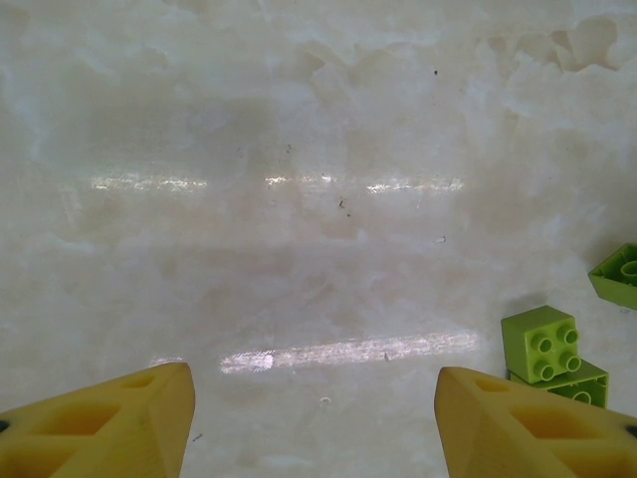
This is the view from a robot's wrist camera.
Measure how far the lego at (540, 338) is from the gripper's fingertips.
16.3 centimeters
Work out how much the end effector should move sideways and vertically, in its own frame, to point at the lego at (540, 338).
right by 11.9 centimeters, down by 6.3 centimeters
